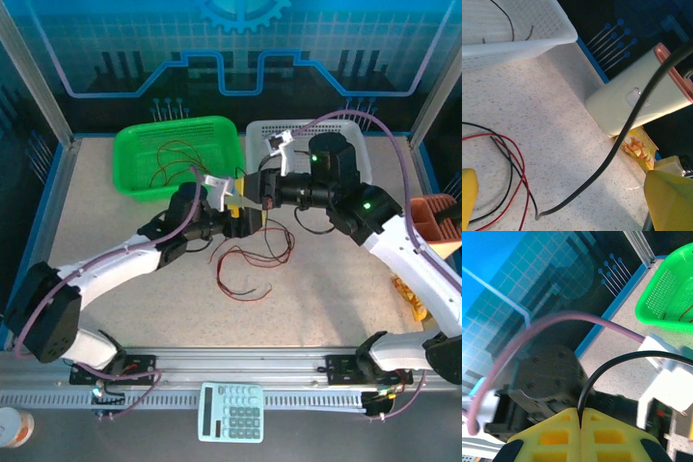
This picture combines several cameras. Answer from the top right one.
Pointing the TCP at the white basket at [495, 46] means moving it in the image up.
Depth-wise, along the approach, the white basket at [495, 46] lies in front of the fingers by 19.2 centimeters.
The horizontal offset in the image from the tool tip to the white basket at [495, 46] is 8.3 centimeters to the left.
